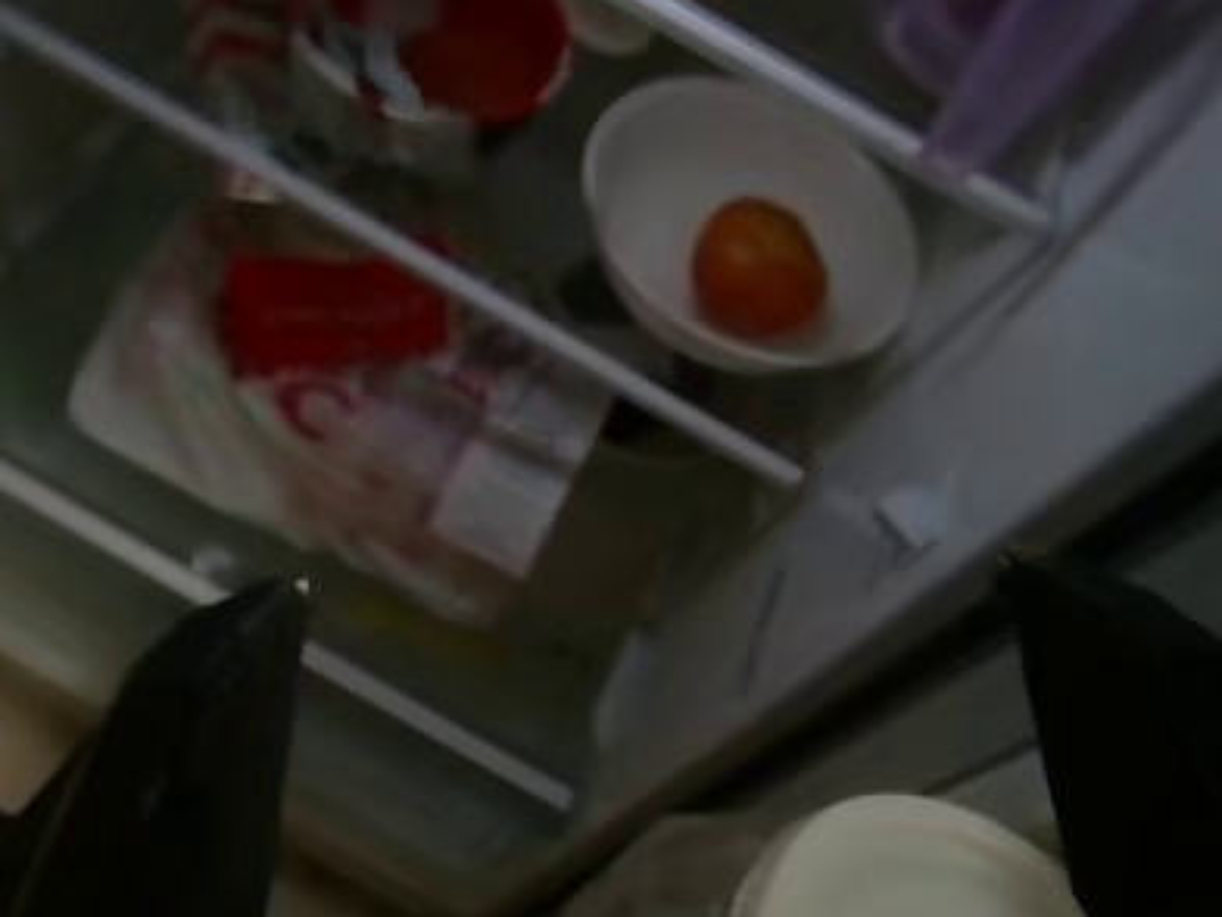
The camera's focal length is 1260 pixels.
Determine the physical width of the tomato. Give it in m. ~0.060 m.
So how far away from us is the white bowl in this picture? Give it in m. ~0.620 m.
In this picture, how far from the camera is the tomato? Give it in m. ~0.571 m.
